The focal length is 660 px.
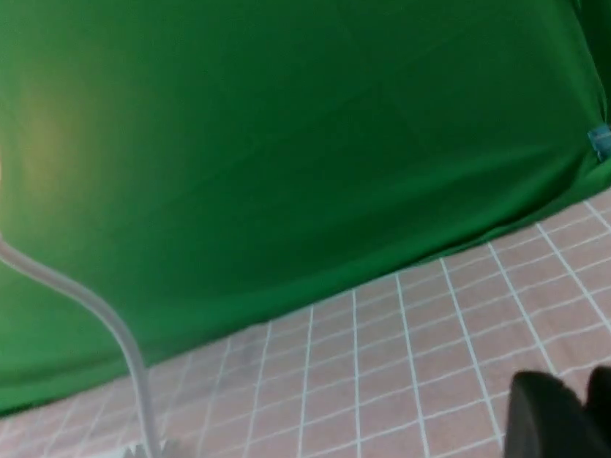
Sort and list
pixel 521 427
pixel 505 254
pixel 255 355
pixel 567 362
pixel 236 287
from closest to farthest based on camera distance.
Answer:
pixel 521 427 < pixel 567 362 < pixel 505 254 < pixel 255 355 < pixel 236 287

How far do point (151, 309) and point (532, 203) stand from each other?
15.74 inches

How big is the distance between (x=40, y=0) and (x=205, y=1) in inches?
5.64

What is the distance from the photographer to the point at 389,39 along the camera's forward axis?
0.58 meters

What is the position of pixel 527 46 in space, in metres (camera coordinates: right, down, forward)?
(0.195, -0.160, 0.583)

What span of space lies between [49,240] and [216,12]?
28.8 centimetres

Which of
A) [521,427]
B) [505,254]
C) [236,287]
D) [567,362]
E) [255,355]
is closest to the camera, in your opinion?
[521,427]

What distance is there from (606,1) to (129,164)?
0.46m

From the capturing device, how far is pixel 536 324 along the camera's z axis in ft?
1.57

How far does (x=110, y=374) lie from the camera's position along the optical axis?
73.1 centimetres

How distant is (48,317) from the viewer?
0.74 m

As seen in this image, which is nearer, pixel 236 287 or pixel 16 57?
pixel 16 57

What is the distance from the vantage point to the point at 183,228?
667 millimetres

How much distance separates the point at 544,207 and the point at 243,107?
0.29 metres

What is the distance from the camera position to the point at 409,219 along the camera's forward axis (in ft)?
2.12

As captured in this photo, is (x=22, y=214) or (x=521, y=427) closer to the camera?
(x=521, y=427)

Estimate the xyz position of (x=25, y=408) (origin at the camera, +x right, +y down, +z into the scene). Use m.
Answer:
(-0.323, 0.207, 0.769)

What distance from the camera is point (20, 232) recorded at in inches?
26.65

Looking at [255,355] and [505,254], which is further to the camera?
[255,355]

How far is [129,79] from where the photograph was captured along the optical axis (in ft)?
1.99

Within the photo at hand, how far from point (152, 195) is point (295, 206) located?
0.461 feet

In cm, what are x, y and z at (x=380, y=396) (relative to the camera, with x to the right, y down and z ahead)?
(5.5, 12.4, 48.7)

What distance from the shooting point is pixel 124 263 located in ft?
2.25
